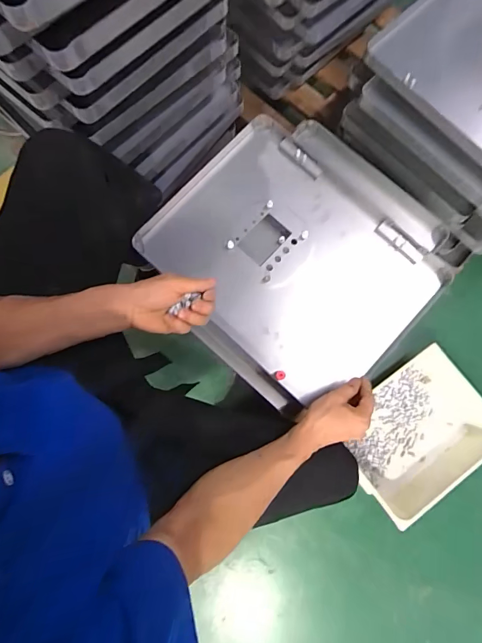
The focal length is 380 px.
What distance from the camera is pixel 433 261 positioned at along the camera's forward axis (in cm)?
67.8

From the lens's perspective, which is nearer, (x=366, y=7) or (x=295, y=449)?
(x=295, y=449)

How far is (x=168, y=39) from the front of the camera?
60.9 centimetres

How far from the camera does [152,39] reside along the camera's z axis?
0.58 m

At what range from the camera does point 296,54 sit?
0.94 m

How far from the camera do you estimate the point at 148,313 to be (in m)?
0.49

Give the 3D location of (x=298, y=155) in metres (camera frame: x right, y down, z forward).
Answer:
(0.106, -0.304, 0.690)

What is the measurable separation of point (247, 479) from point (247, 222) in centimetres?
43.1

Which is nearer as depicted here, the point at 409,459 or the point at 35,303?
the point at 35,303

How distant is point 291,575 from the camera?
3.042ft

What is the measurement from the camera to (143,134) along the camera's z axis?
2.392ft

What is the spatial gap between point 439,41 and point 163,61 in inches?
22.91

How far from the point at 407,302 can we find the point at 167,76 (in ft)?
1.94

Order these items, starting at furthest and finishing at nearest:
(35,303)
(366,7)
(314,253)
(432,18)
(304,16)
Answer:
(366,7)
(304,16)
(432,18)
(314,253)
(35,303)

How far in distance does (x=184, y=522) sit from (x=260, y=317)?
0.34m

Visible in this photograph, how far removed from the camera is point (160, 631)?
310 millimetres

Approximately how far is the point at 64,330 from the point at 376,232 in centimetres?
54.2

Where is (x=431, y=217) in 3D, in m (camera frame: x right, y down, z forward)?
(0.361, -0.196, 0.715)

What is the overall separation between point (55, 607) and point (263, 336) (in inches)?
18.30

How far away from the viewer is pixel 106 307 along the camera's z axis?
47.9 centimetres

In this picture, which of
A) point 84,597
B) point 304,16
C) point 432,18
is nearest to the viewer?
point 84,597

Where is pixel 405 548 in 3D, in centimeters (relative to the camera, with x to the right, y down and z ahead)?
(40.0, 55.1, 91.8)

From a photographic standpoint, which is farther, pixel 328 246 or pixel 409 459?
pixel 409 459
